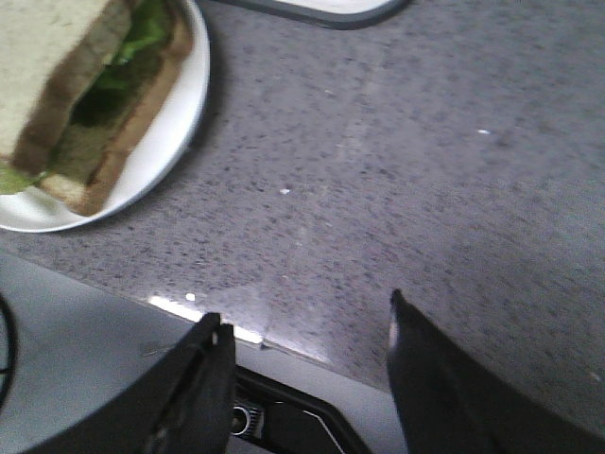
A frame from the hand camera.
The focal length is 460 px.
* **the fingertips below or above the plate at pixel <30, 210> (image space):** Below
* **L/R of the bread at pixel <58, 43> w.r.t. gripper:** Left
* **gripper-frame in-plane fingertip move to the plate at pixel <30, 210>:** 168 millimeters left, 27 millimeters down
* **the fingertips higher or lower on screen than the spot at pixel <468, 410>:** Higher
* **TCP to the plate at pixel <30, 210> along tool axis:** 171 millimeters
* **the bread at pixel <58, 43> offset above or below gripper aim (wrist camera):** 69 millimeters up
